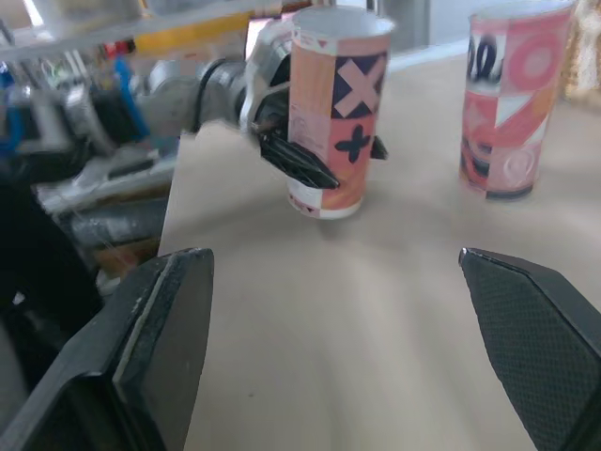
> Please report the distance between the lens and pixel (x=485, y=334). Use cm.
around 9.0 cm
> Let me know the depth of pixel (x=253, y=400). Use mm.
around 204 mm
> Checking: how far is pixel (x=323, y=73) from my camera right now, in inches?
around 9.0 in
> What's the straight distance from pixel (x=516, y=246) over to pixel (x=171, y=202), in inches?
around 13.6 in
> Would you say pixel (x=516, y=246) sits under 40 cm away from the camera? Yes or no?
yes
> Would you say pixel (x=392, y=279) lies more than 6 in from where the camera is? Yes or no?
yes
